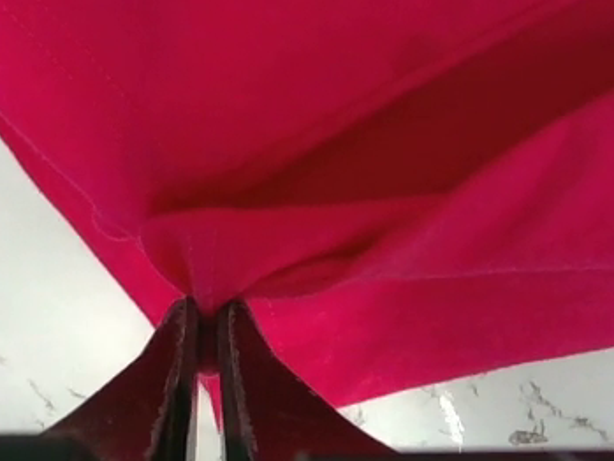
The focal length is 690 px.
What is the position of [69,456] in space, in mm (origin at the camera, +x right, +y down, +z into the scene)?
(-12, 11, 32)

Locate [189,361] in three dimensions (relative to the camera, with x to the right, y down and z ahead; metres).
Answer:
(-0.018, 0.020, 0.106)

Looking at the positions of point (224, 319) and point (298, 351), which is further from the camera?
point (298, 351)

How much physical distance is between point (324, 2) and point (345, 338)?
0.091 meters

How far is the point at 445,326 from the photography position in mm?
190

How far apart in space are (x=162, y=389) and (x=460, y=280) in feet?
0.356

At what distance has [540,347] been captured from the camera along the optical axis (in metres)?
0.191

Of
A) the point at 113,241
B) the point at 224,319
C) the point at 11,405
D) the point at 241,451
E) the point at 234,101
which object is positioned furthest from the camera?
the point at 11,405

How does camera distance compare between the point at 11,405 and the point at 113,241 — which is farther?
the point at 11,405

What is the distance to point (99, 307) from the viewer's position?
19.6cm

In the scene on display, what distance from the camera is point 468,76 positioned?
0.508ft

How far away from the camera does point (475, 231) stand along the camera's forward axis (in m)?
0.164

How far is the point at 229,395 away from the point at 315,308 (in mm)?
93

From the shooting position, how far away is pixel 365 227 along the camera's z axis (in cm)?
16.1

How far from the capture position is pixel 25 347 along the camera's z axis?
204 millimetres

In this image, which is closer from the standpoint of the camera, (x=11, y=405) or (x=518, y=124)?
(x=518, y=124)

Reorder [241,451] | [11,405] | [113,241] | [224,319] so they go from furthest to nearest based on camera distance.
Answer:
[11,405], [113,241], [224,319], [241,451]

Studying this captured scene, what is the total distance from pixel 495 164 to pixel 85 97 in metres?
0.094

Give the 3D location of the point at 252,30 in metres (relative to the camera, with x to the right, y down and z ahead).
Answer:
(-0.012, -0.043, 0.149)

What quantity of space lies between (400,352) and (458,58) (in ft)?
0.270

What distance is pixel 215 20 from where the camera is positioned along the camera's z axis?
0.148 meters

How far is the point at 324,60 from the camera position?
15.3cm

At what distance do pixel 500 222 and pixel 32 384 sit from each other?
0.488ft
